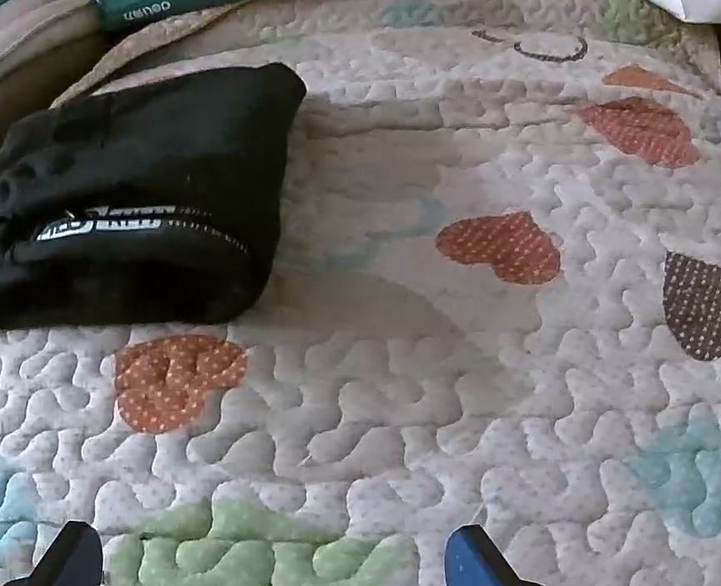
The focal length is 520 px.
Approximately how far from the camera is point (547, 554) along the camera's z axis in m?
0.148

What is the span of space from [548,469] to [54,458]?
197 mm

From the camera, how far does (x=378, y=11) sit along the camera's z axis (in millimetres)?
526

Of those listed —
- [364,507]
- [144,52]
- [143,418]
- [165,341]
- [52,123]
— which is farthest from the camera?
[144,52]

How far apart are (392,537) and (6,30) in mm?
674

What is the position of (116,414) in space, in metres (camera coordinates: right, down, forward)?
(-0.102, 0.049, 0.193)

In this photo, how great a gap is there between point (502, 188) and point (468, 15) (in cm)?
34.3

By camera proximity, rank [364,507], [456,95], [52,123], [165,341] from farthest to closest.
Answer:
[456,95] > [52,123] > [165,341] > [364,507]

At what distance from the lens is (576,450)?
6.99 inches

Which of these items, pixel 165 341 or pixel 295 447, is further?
pixel 165 341

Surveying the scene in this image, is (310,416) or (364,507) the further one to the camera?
(310,416)

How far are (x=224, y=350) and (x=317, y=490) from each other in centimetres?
8.1

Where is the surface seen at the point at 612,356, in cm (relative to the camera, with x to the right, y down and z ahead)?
(11.3, 2.3, 20.9)

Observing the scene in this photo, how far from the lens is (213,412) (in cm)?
19.4

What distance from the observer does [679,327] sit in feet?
0.713

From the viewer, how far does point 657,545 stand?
0.146 metres

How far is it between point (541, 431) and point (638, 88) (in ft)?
1.027

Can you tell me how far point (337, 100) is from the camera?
0.354 m

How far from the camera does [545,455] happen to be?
0.177m

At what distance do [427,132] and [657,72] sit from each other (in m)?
0.283

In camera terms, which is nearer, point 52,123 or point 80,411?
point 80,411

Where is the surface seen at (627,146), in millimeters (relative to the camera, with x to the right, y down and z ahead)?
(187, -108, 315)

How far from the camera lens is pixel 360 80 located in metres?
0.404
